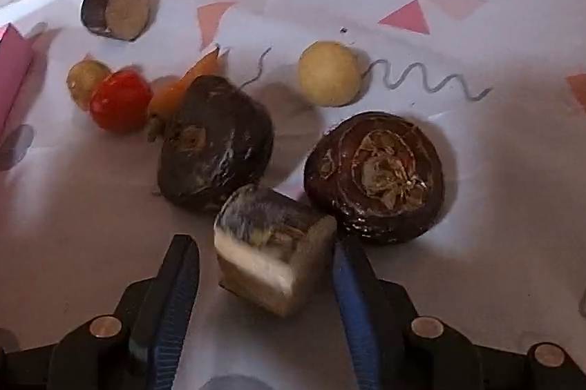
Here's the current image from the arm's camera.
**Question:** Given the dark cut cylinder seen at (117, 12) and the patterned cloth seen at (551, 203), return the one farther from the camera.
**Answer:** Looks like the dark cut cylinder.

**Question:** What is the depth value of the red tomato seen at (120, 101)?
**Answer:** 182 mm from the camera.

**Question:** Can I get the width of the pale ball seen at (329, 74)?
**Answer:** I'd estimate 28 mm.

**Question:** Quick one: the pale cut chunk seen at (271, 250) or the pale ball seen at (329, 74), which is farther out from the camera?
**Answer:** The pale ball, it's more distant.

